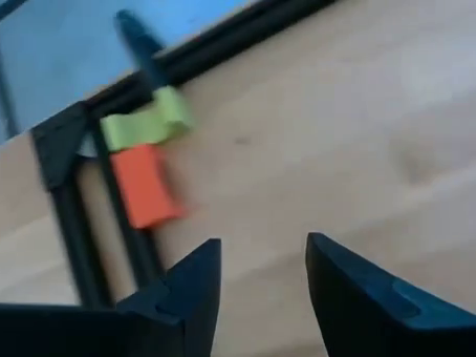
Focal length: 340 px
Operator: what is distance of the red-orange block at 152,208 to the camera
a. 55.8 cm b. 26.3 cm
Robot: b
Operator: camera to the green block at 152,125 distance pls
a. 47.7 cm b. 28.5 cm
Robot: b
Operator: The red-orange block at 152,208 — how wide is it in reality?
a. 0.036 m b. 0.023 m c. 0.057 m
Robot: a
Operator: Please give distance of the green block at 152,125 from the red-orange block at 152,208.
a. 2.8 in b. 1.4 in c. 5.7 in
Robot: a
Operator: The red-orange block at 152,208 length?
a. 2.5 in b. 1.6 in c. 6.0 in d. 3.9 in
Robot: a
